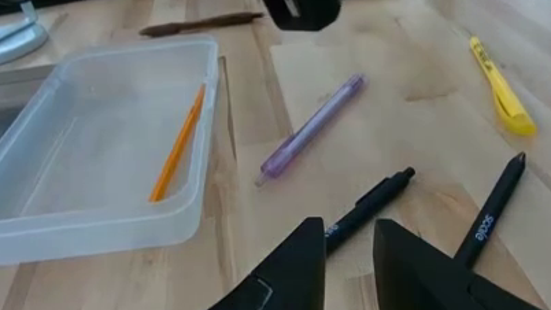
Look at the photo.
distance camera to the spot at pixel x=328, y=268 = 23.5 centimetres.
the spot at pixel x=328, y=268 distance from the spot at pixel x=543, y=43 = 30.7 centimetres.
sensor-to-spot at pixel x=535, y=120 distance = 29.9 centimetres.
distance camera to the spot at pixel x=110, y=135 = 37.3 centimetres.
estimated depth of the spot at pixel x=298, y=95 = 37.6 centimetres.
the spot at pixel x=255, y=132 farther than the spot at pixel x=193, y=290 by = 10.3 centimetres.
d(the spot at pixel x=298, y=95, the spot at pixel x=255, y=132) = 5.8 centimetres.
camera depth of the spot at pixel x=543, y=43 = 38.4 centimetres.
